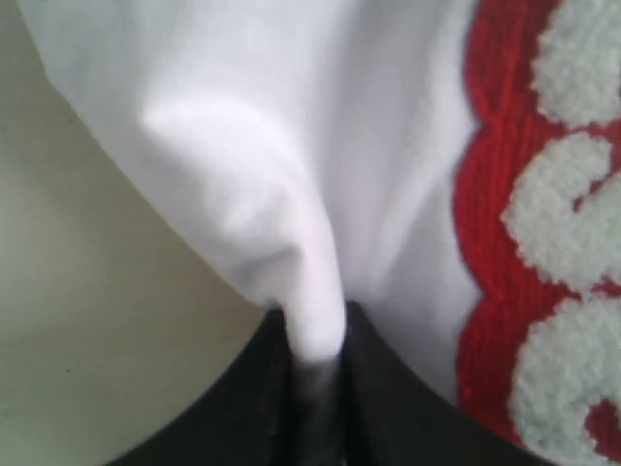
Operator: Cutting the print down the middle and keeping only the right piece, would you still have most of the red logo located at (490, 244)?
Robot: yes
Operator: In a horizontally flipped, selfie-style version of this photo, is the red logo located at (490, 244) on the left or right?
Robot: left
